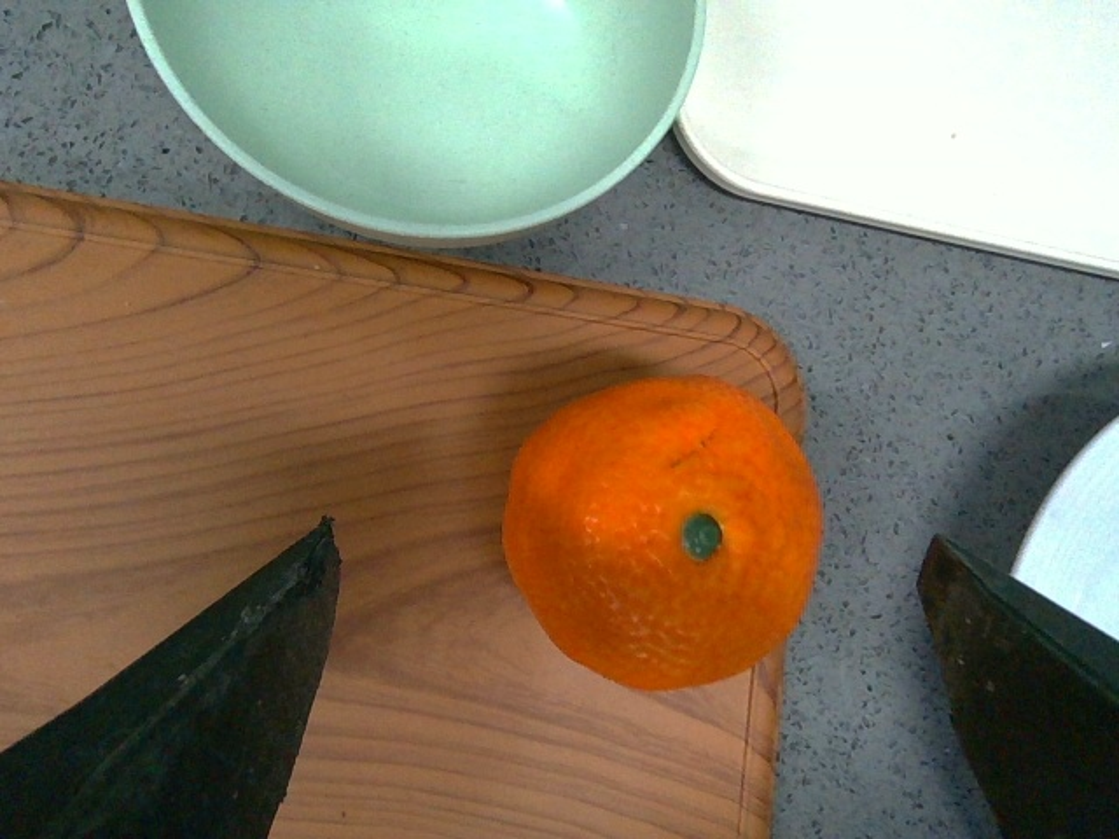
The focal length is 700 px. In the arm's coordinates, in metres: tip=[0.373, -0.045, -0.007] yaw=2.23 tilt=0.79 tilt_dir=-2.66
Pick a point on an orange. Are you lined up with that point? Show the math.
Orange: pixel (663, 530)
Where the gripper would land if it went straight down: (577, 568)
Offset right in the picture ≈ 0.016 m
Offset up in the picture ≈ 0.007 m
Picture right, in the arm's axes = (cos(yaw), sin(yaw)) = (cos(2.23), sin(2.23)) = (-0.612, 0.790)
Picture up, in the arm's axes = (-sin(yaw), cos(yaw)) = (-0.790, -0.612)
Move = offset right * picture right + offset up * picture up = 0.016 * (-0.612, 0.790) + 0.007 * (-0.790, -0.612) = (-0.015, 0.008) m
Target = tip + move = (0.373, -0.045) + (-0.015, 0.008) = (0.358, -0.037) m
Distance to move = sqrt((-0.015)^2 + 0.008^2) = 0.017 m
Lined up (within 0.02 m)? 0.017 < 0.02, so yes
